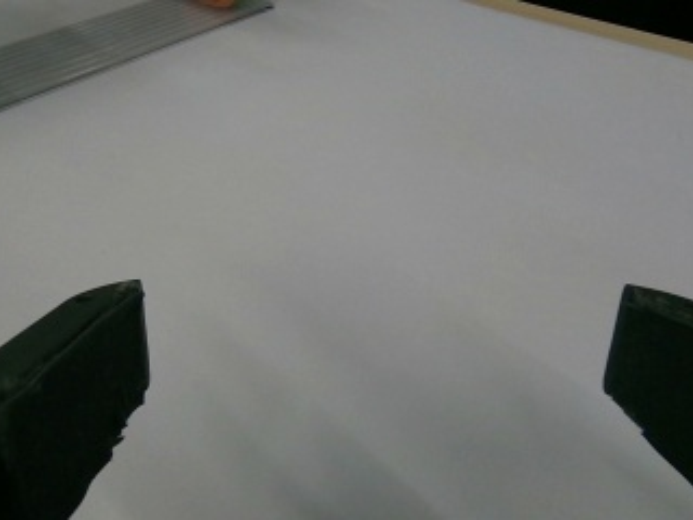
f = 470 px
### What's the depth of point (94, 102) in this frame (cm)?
~29.4 centimetres

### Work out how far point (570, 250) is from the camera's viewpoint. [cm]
~20.5 centimetres

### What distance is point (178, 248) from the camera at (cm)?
~20.7 centimetres

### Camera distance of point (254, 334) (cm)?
~17.6 centimetres

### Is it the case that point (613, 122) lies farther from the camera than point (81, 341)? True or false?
true

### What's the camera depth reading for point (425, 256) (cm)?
~20.3 centimetres

